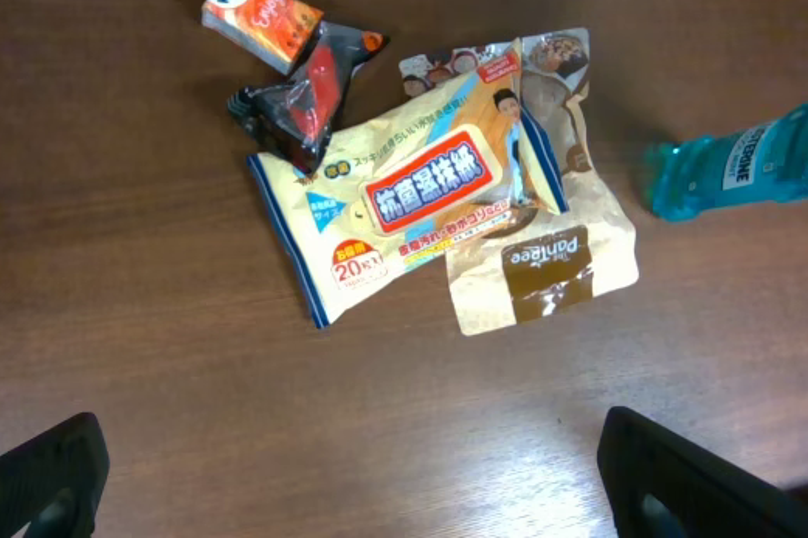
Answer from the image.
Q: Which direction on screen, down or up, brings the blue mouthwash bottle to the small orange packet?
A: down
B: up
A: B
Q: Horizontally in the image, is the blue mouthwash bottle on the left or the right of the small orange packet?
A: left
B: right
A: B
